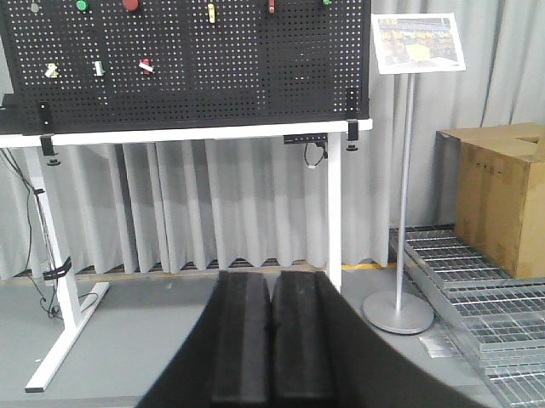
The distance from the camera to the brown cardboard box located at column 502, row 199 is 1.59 m.
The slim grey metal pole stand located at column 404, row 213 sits 1.60 m from the camera.
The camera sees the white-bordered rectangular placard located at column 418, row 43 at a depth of 1.40 m.
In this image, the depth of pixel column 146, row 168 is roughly 1.97 m.
